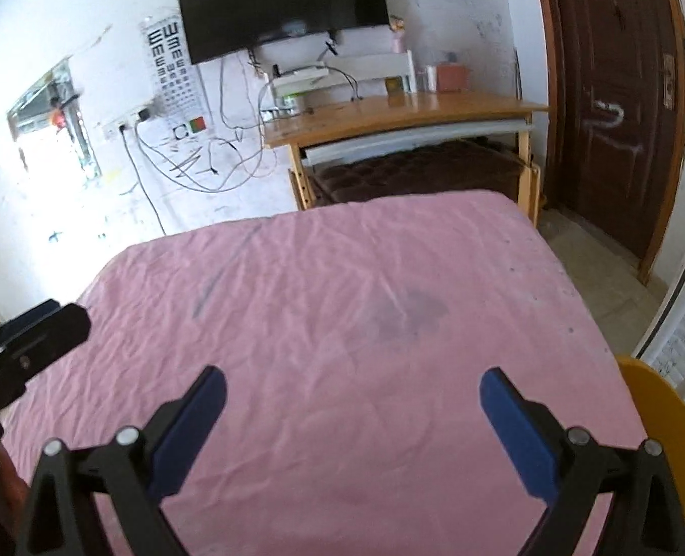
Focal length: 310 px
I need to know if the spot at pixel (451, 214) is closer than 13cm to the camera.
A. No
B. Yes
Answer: A
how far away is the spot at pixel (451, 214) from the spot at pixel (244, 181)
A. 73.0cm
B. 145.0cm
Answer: B
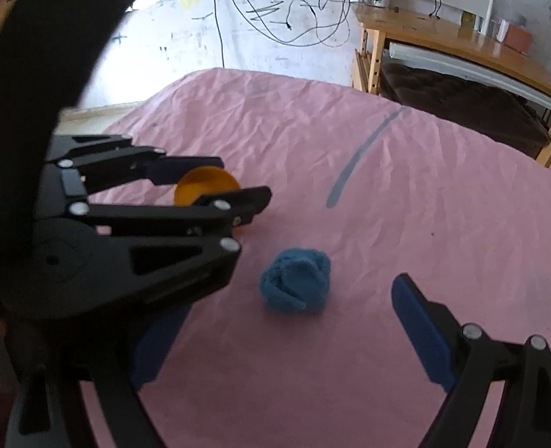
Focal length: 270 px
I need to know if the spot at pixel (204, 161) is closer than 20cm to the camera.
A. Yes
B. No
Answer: A
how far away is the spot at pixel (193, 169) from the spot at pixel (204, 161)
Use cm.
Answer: 1.0cm
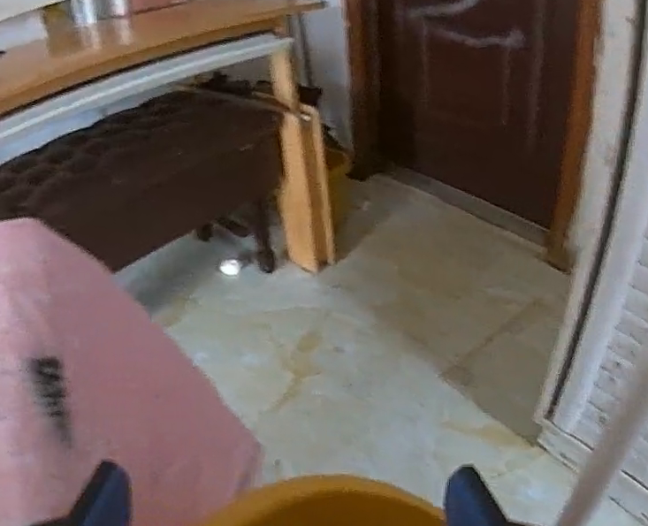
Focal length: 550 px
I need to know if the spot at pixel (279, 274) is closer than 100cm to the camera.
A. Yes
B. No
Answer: B
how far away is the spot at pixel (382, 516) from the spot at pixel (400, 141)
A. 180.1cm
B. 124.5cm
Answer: A
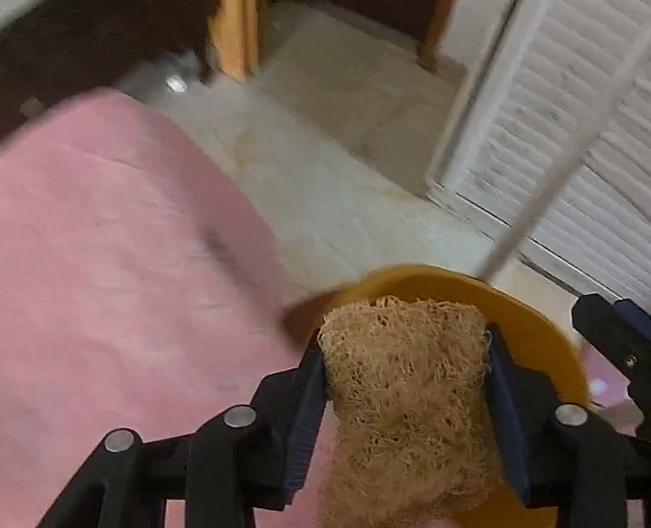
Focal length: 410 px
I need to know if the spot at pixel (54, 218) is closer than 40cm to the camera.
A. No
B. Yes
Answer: B
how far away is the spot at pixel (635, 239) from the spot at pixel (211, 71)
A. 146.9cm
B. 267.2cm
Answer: A
